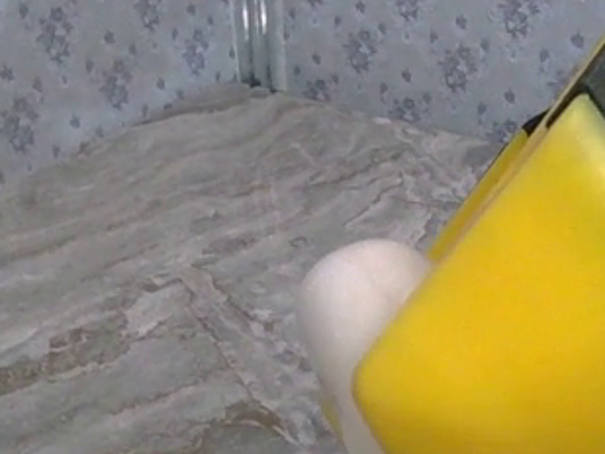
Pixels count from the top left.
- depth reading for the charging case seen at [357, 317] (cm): 9
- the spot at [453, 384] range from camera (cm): 7
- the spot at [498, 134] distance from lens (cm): 78
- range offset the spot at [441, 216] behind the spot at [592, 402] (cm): 52
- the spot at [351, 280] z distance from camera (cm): 9
